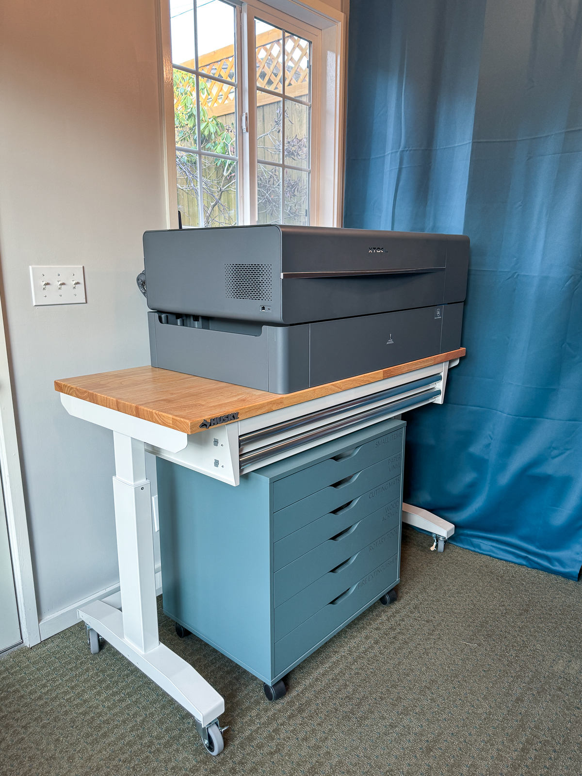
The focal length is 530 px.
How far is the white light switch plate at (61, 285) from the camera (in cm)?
140.5
